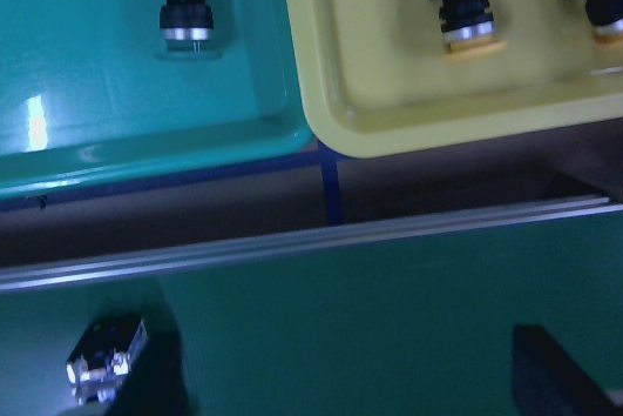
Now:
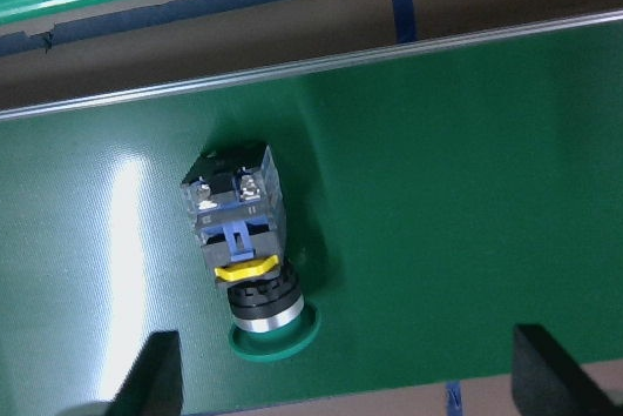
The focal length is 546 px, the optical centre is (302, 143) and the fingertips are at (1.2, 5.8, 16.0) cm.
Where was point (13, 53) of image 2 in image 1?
[12, 210]
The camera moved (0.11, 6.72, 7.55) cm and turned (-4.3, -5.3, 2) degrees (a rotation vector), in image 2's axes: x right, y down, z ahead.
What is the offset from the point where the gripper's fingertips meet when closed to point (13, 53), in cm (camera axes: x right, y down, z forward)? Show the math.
Match in image 1: (12, 210)
Lens distortion: small
Without the rotation = (12, 210) rotated by (4.3, 5.3, -2) degrees = (77, 175)
Parallax in y = 175 - 53 = 122 px
Pixels from centre = 175 - 143 = 32 px
Depth = (focal length * move down - pixels from centre * move ahead) / parallax = (546 * 6.72 - 32 * 7.55) / 122 = (3669.12 - 241.6) / 122 = 3427.52 / 122 = 28.1 cm
Right of the camera = (x - centre x) * depth / focal length = (13 - 302) * 28.1 / 546 = -14.9 cm
Down from the camera = (y - centre y) * depth / focal length = (53 - 143) * 28.1 / 546 = -4.6 cm
Offset = (right, down, depth) - fingertips = (-14.9, -4.6, 28.1) - (1.2, 5.8, 16.0) = (-16.1, -10.4, 12.1) cm
Would closing now pinch that exact spot? no
